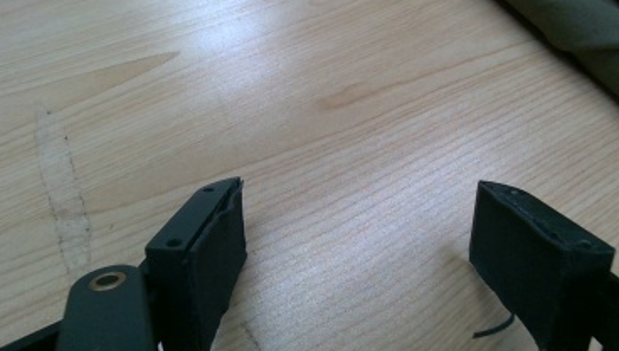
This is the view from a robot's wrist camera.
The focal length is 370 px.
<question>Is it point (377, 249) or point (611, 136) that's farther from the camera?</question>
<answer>Point (611, 136), it's more distant.</answer>
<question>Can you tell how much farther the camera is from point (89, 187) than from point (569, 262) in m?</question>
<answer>About 0.058 m.</answer>
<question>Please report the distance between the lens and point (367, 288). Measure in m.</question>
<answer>About 0.102 m from the camera.</answer>
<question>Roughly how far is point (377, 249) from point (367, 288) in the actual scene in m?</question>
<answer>Approximately 0.012 m.</answer>
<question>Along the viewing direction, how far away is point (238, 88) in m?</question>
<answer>About 0.141 m.</answer>
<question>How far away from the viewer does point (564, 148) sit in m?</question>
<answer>Somewhere near 0.129 m.</answer>
